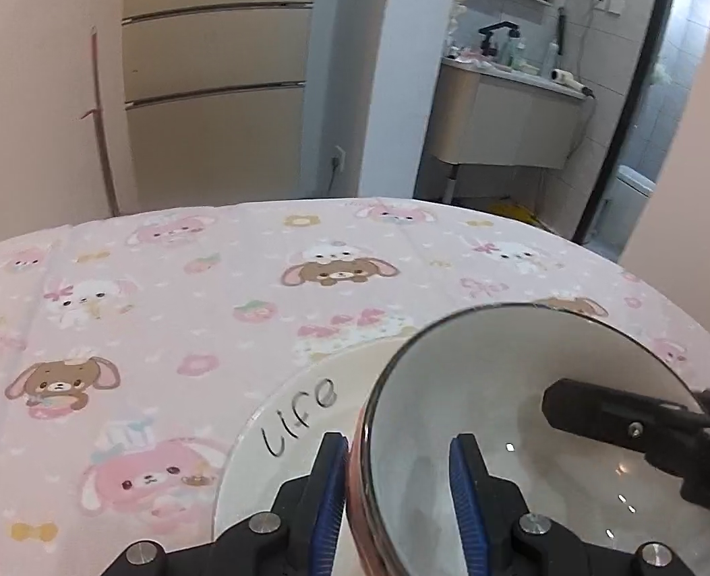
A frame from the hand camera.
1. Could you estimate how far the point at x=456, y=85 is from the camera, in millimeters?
1392
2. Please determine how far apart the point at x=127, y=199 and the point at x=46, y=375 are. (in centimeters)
129.8
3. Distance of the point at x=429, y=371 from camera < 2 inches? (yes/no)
No
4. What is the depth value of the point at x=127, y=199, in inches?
51.6
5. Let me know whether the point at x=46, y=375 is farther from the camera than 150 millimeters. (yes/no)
Yes
